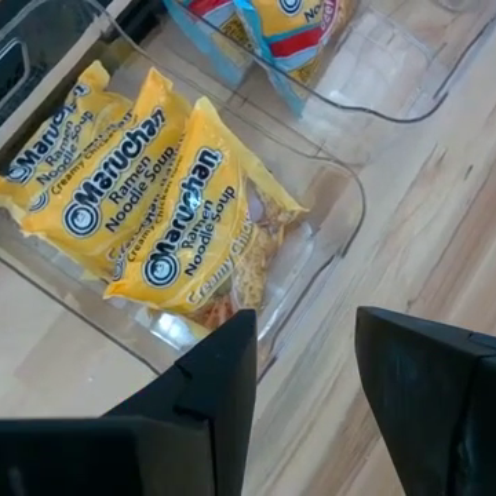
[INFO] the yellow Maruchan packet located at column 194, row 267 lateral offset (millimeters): left 55
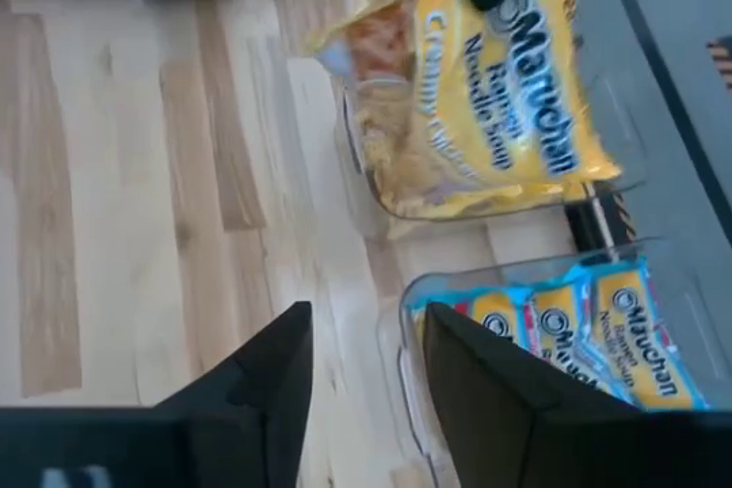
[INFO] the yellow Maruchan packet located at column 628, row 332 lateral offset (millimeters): right 251
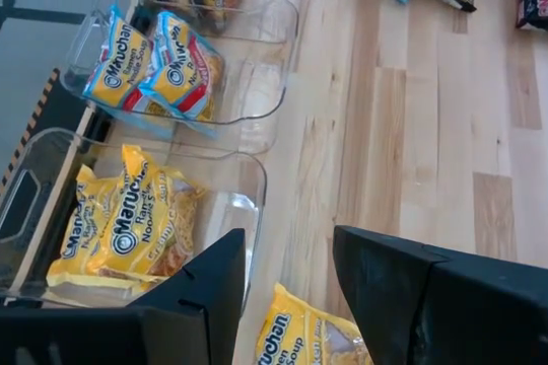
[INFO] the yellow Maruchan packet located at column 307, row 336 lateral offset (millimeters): right 39
